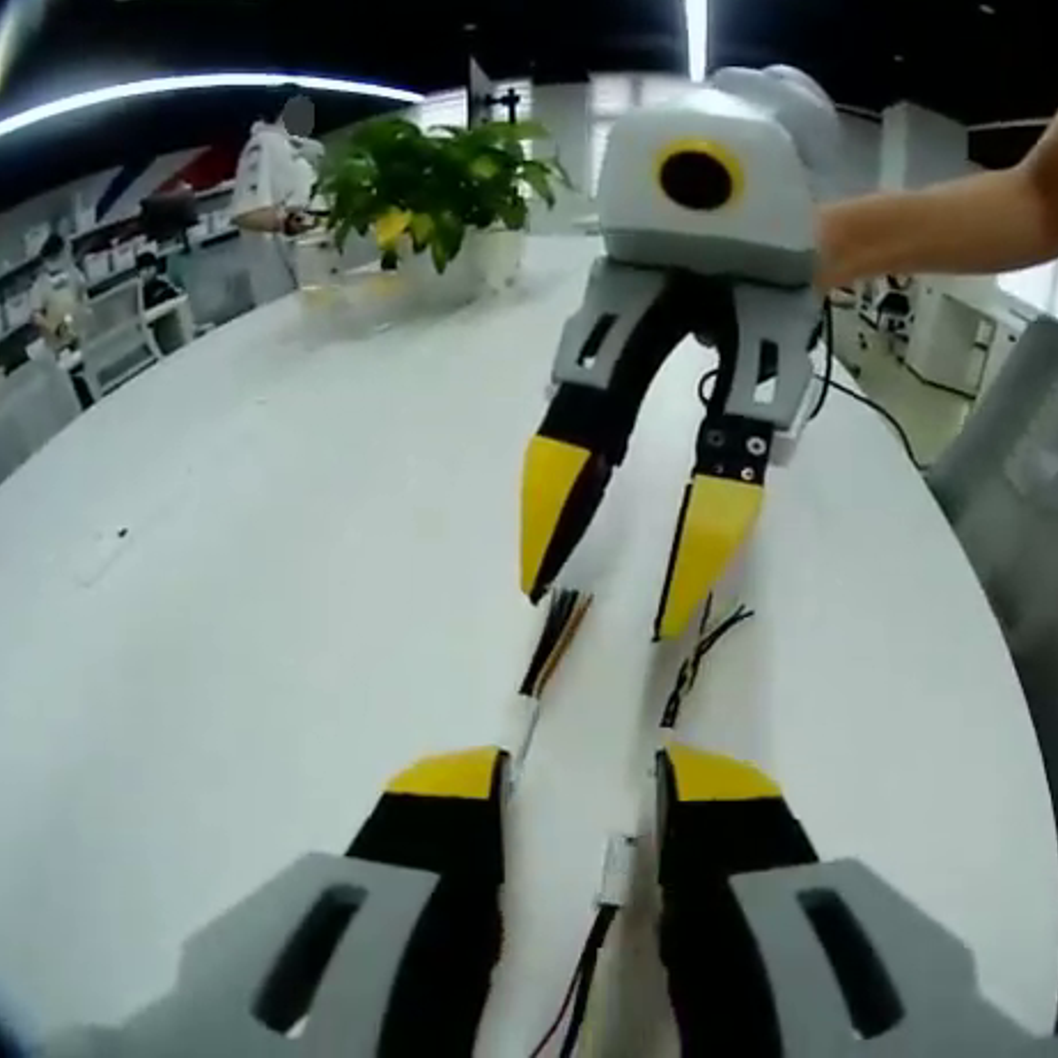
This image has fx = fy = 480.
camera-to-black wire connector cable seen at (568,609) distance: 20.8 cm
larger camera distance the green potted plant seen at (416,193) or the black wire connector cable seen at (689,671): The green potted plant
